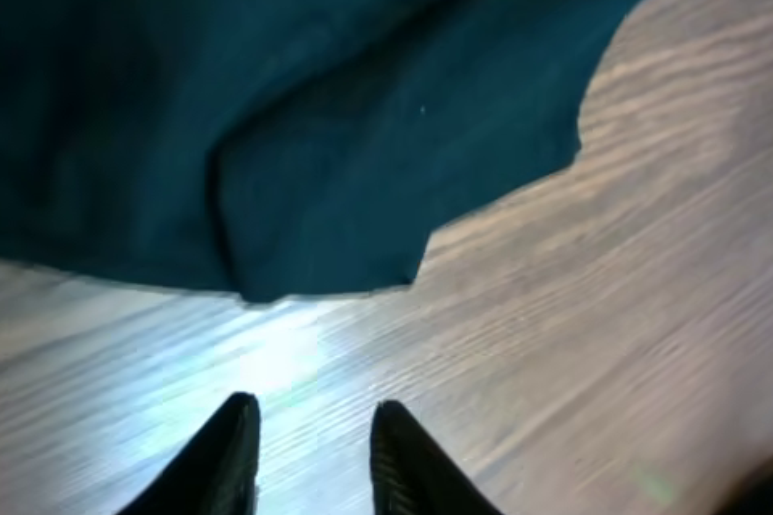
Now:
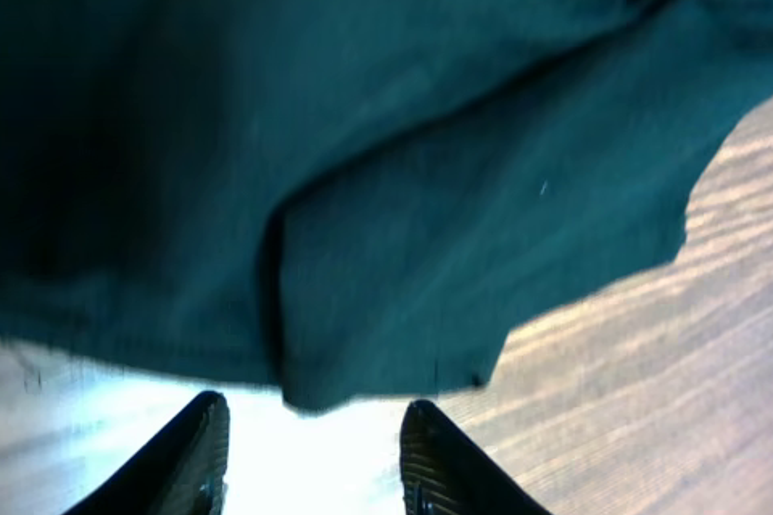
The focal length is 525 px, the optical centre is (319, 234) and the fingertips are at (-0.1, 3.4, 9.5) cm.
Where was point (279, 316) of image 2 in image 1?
[224, 235]
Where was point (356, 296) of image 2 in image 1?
[283, 211]
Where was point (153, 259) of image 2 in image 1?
[120, 198]
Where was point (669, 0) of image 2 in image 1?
out of view
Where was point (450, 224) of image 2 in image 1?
[349, 146]
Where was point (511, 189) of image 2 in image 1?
[394, 113]
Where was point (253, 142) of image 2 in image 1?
[185, 98]
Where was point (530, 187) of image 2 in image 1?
[411, 111]
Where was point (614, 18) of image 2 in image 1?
out of view
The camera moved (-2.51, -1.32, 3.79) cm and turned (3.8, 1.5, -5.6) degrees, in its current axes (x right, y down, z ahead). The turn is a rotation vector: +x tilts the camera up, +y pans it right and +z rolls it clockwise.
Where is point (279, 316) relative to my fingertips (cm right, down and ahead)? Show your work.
Same point in image 1: (224, 235)
Lens distortion: small
Corrected for the turn = (224, 235) rotated by (-3.8, -1.5, 5.6) degrees = (208, 260)
Parallax in x = 208 − 279 = -71 px
Pixels from centre = 208 − 319 = -111 px
Depth = (focal length × move right − pixels from centre × move ahead) / parallax = (525 × (-2.51) − (-111) × 3.79) / (-71) = (-1317.75 − (-420.69)) / (-71) = -897.06 / (-71) = 12.6 cm
Right of the camera = (x − centre x) × depth / focal length = (279 − 319) × 12.6 / 525 = -1.0 cm
Down from the camera = (y − centre y) × depth / focal length = (316 − 234) × 12.6 / 525 = 2.0 cm
From the fingertips = (right, down, depth) − fingertips = (-1.0, 2.0, 12.6) − (-0.1, 3.4, 9.5) = (-0.9, -1.4, 3.1) cm
If I closed now, would that point be between the fingertips? no
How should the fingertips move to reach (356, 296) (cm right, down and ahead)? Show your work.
Same point in image 1: (283, 211)
Lens distortion: small
Corrected for the turn = (283, 211) rotated by (-3.8, -1.5, 5.6) degrees = (270, 242)
Parallax in x = 270 − 356 = -86 px
Pixels from centre = 270 − 319 = -49 px
Depth = (focal length × move right − pixels from centre × move ahead) / parallax = (525 × (-2.51) − (-49) × 3.79) / (-86) = (-1317.75 − (-185.71)) / (-86) = -1132.04 / (-86) = 13.2 cm
Right of the camera = (x − centre x) × depth / focal length = (356 − 319) × 13.2 / 525 = 0.9 cm
Down from the camera = (y − centre y) × depth / focal length = (296 − 234) × 13.2 / 525 = 1.6 cm
From the fingertips = (right, down, depth) − fingertips = (0.9, 1.6, 13.2) − (-0.1, 3.4, 9.5) = (1.0, -1.8, 3.7) cm
If I closed now, would that point be between the fingertips? no
